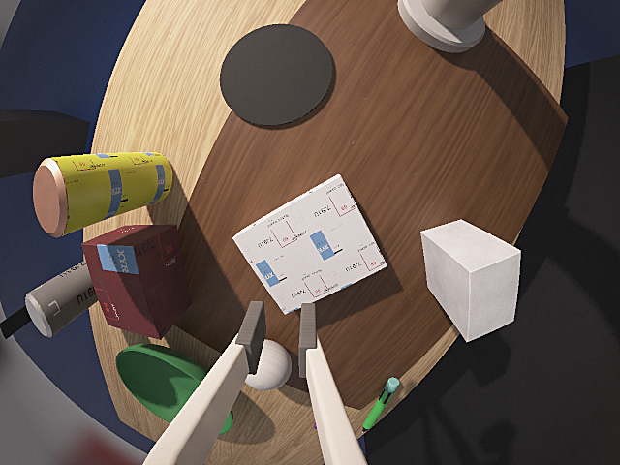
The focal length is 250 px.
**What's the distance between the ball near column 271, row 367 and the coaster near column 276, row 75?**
Measured in 3D, the distance from the ball near column 271, row 367 to the coaster near column 276, row 75 is 271 millimeters.

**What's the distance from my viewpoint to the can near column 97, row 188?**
From the viewpoint of this photo, the can near column 97, row 188 is 121 millimeters away.

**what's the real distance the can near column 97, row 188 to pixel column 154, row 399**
The vector from the can near column 97, row 188 to pixel column 154, row 399 has a length of 365 millimeters.

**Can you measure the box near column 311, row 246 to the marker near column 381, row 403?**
Measured in 3D, the distance from the box near column 311, row 246 to the marker near column 381, row 403 is 251 millimeters.

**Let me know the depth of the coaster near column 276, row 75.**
From the lens, the coaster near column 276, row 75 is about 185 millimeters away.

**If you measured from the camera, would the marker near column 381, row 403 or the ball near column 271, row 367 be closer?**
Of the marker near column 381, row 403 and the ball near column 271, row 367, the camera is closer to the ball.

